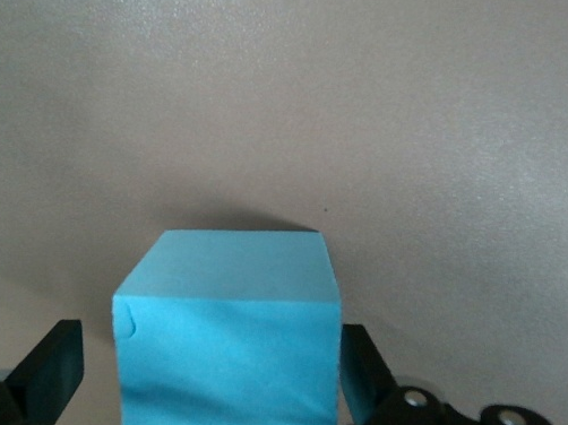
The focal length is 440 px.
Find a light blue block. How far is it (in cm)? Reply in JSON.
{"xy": [227, 319], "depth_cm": 11.6}
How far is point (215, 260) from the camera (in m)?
0.142
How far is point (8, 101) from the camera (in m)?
0.174
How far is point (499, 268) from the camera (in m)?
0.167
